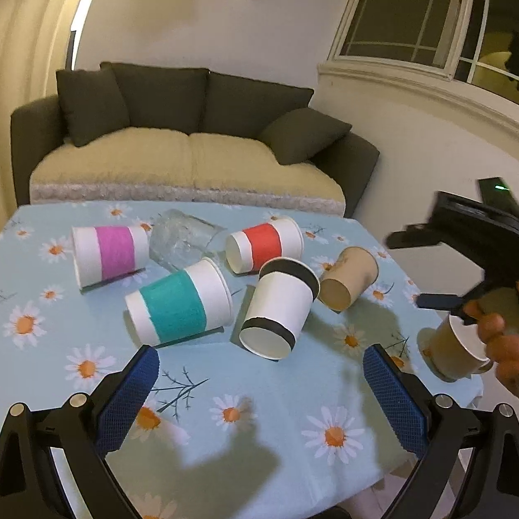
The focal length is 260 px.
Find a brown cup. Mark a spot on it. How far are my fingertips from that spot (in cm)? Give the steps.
Where the fingertips would meet: at (262, 343), depth: about 13.1 cm
Brown cup: at (354, 271), depth: about 33.2 cm
Ahead = object depth - fingertip depth = 33.2 - 13.1 = 20.1 cm
Right of the fingertips: about 12.4 cm
Down from the fingertips: about -4.2 cm
Straight-line distance = sqrt(ahead^2 + right^2 + down^2) = sqrt(20.1^2 + 12.4^2 + (-4.2)^2) = 24.0 cm
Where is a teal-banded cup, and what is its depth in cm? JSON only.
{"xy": [189, 302], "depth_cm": 21.6}
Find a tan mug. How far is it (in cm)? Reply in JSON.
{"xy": [455, 351], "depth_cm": 26.3}
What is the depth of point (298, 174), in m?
0.872
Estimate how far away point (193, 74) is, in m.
0.872
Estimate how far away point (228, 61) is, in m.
0.964
